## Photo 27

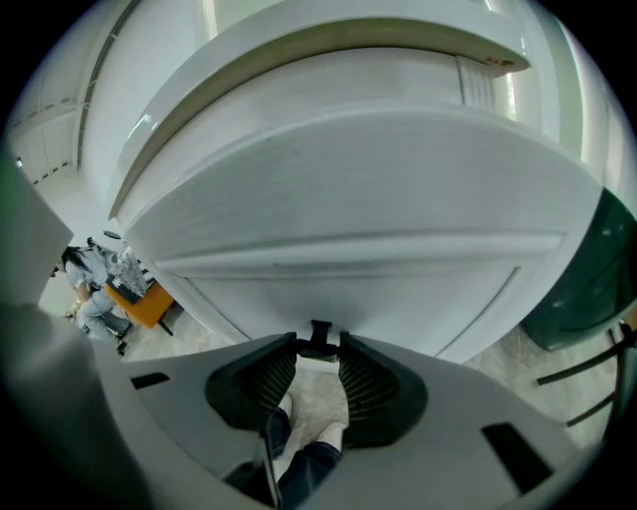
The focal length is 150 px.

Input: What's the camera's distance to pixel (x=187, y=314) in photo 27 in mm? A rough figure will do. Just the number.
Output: 806
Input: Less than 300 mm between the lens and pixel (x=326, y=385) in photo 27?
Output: Nope
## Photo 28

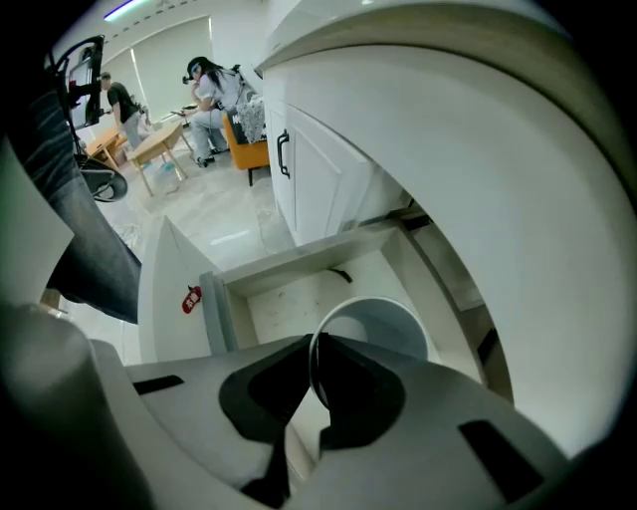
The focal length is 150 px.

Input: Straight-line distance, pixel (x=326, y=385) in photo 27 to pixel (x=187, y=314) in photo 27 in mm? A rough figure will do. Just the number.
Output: 1020
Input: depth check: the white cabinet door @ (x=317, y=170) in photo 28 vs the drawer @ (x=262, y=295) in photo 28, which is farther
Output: white cabinet door
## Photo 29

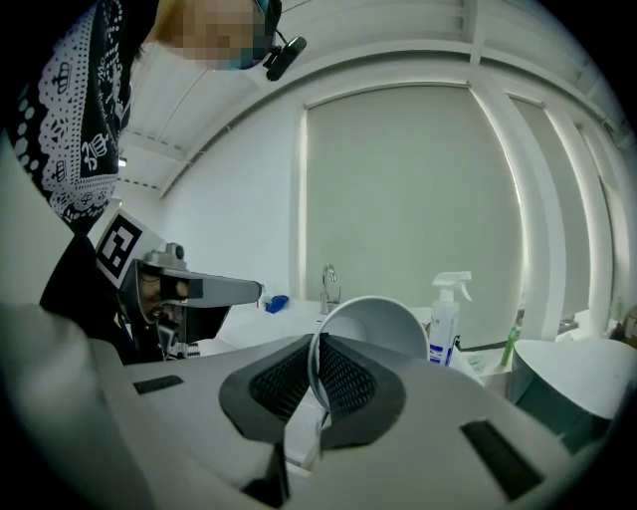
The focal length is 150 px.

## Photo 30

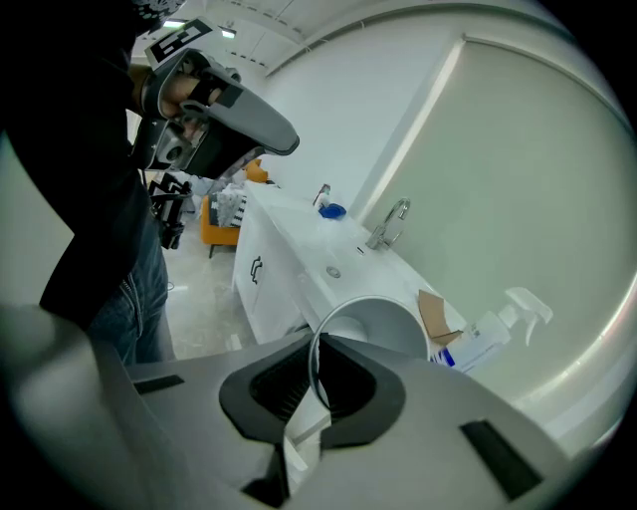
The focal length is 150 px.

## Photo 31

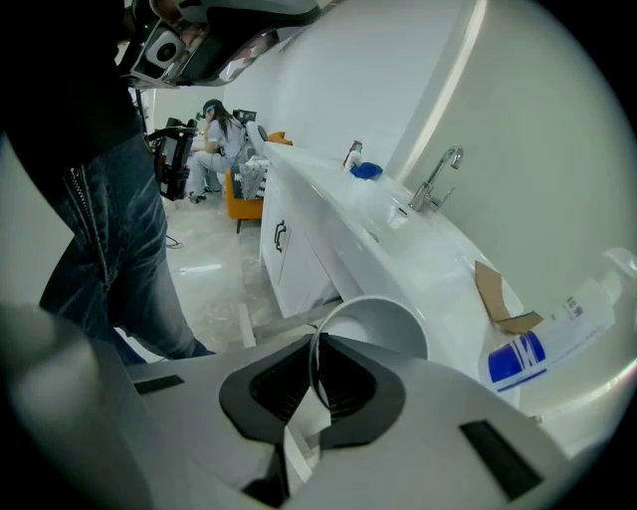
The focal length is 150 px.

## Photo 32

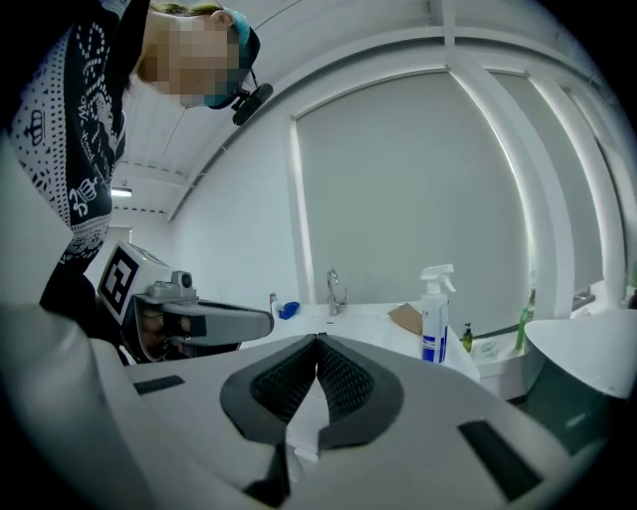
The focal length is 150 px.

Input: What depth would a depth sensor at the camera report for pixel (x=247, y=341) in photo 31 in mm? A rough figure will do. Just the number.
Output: 190
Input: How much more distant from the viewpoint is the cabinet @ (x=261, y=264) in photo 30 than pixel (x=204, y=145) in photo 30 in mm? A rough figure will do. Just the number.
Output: 472
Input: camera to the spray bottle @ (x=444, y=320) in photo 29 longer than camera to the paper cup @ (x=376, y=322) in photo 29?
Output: Yep
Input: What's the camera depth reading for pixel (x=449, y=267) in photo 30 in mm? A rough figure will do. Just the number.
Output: 599
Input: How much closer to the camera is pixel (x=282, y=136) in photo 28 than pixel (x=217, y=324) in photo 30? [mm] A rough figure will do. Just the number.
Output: 479
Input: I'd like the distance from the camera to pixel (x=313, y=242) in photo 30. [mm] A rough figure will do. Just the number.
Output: 668
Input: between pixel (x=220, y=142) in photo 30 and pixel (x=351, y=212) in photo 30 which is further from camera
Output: pixel (x=351, y=212) in photo 30
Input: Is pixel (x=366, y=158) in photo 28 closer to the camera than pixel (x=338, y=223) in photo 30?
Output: Yep
